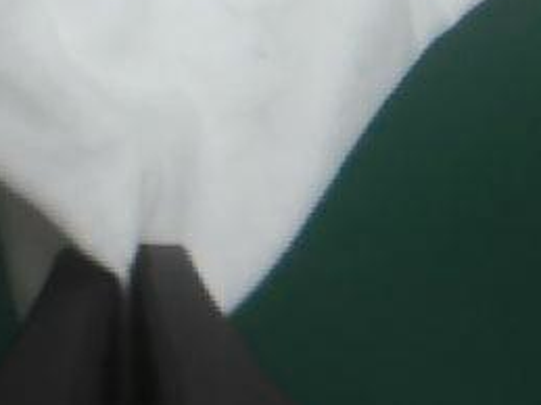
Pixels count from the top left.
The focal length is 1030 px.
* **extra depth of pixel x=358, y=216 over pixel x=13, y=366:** 141 millimetres
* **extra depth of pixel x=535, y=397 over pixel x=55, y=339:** 172 millimetres
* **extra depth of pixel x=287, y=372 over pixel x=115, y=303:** 131 millimetres
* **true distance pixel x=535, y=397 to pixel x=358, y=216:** 69 millimetres
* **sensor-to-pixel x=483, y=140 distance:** 238 millimetres
